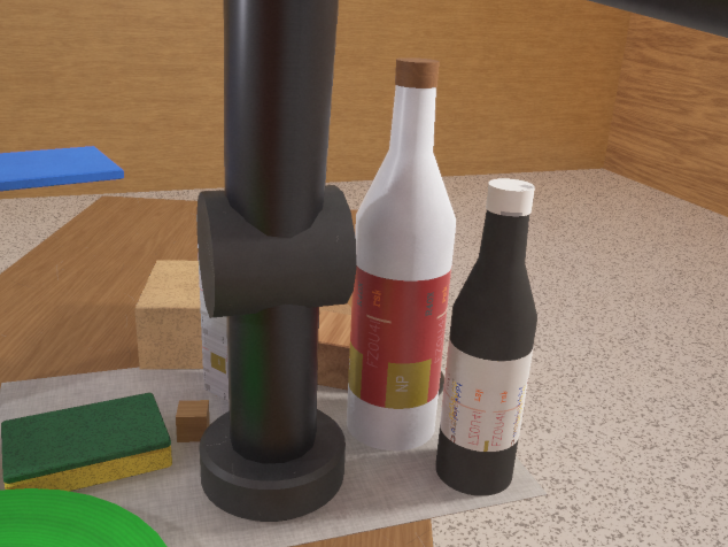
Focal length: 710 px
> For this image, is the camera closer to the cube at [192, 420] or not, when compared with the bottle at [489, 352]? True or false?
false
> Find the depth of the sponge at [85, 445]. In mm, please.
523 mm
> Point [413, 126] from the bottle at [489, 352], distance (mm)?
165 mm
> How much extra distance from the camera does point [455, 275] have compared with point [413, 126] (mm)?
2163 mm
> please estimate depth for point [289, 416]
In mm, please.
487 mm
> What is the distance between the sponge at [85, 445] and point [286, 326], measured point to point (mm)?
191 mm
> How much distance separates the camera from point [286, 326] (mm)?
459 mm
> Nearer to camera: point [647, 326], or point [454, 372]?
point [454, 372]
